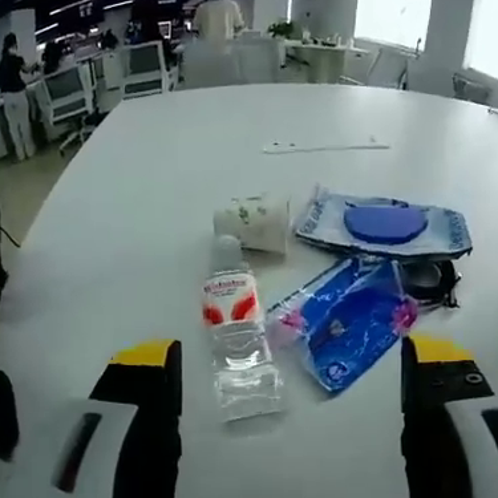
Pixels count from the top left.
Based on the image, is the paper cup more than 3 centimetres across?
Yes.

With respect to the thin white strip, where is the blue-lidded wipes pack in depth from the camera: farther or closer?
Closer.

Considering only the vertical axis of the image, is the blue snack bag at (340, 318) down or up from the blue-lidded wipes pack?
Down.

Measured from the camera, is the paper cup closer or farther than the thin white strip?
Closer.

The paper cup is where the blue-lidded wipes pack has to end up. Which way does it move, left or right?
Left.

